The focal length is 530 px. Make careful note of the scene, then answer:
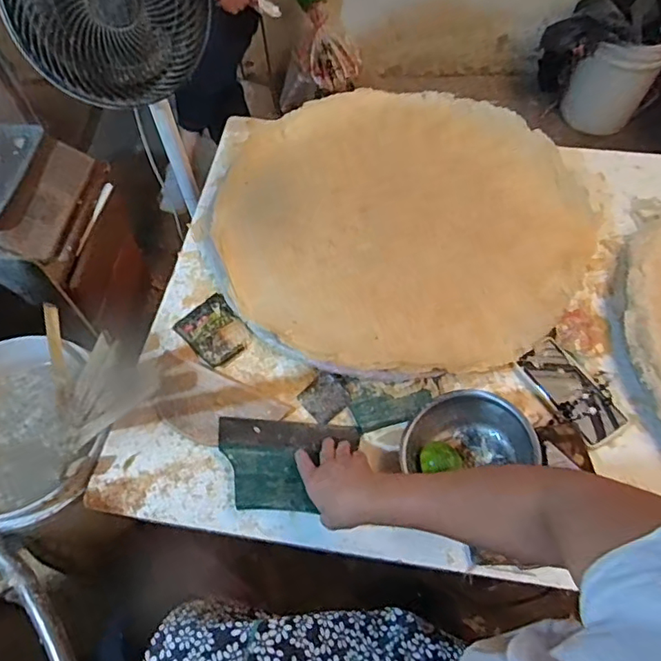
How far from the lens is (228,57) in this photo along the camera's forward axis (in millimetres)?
1500

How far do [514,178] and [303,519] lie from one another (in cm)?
66.7

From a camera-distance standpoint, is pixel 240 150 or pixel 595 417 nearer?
pixel 595 417

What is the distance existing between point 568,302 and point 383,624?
53.6 centimetres

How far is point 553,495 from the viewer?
1.396 ft

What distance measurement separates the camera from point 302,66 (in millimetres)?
1926

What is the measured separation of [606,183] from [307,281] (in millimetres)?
594

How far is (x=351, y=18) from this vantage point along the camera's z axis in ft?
6.56

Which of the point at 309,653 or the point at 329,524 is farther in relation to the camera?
the point at 329,524

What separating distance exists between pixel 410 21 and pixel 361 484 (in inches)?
78.03

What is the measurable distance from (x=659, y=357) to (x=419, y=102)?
24.97 inches

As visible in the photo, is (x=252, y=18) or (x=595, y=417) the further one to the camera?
(x=252, y=18)

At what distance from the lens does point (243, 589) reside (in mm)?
1010

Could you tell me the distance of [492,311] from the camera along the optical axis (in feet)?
2.65

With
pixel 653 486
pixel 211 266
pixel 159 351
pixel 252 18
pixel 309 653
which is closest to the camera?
pixel 309 653

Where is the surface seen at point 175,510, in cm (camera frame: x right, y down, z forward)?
(-20.4, 23.6, 69.6)

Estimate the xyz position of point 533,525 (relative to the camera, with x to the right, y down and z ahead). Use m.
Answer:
(0.168, 0.162, 0.439)

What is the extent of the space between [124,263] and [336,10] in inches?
49.75

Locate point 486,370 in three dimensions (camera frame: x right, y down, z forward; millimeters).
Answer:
(223, 57, 758)

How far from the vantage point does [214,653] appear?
536 mm

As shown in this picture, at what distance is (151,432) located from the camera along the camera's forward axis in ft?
2.46

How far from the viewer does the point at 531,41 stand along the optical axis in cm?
203.1

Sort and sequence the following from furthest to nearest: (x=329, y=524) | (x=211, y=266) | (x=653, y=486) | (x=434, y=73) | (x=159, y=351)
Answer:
(x=434, y=73) > (x=211, y=266) > (x=159, y=351) > (x=653, y=486) > (x=329, y=524)
